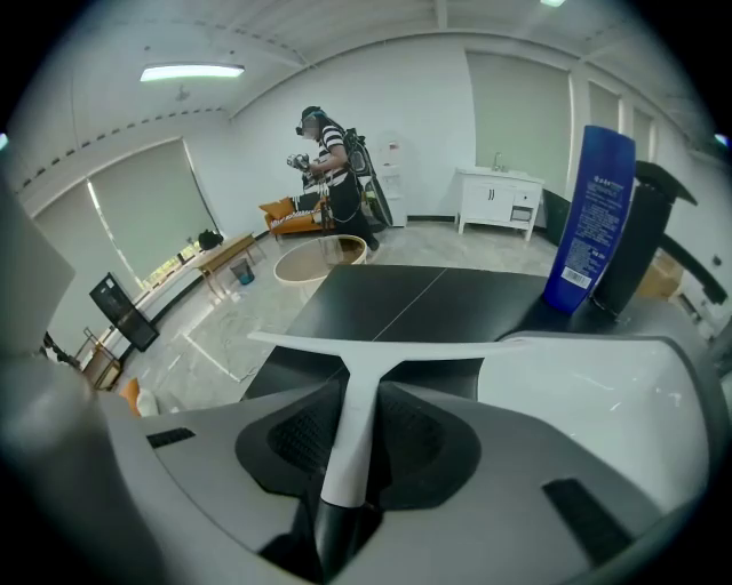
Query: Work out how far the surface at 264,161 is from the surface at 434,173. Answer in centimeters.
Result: It comes to 292.0 centimeters.
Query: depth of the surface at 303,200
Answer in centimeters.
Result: Close to 277.1 centimeters.
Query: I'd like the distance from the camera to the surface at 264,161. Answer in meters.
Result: 2.449 meters.
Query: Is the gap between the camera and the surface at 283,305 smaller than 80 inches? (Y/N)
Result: Y
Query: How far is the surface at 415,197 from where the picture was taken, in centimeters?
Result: 226.8 centimeters.
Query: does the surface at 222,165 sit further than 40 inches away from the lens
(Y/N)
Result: Y
